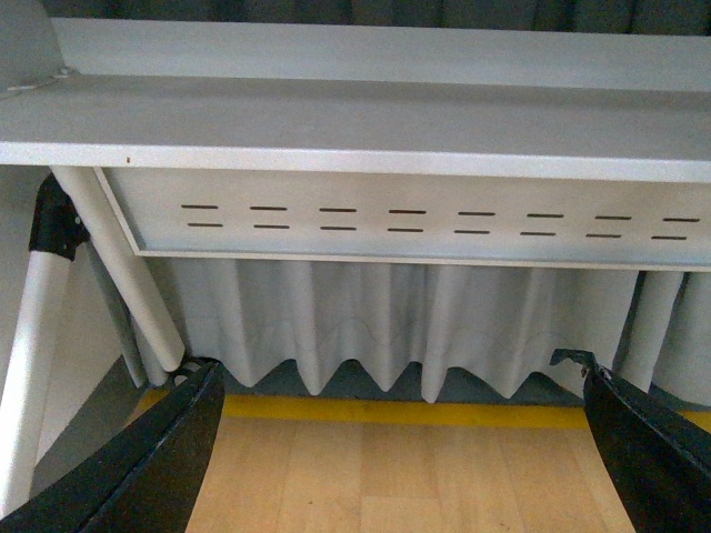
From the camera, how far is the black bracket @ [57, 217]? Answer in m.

I'd say 0.524 meters.

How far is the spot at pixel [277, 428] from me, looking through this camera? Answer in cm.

It's roughly 78.1 centimeters from the lens.

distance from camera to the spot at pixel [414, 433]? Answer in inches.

Roughly 30.6 inches from the viewpoint.

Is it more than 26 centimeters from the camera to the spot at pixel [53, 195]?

yes

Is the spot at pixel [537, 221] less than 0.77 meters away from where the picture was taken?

yes

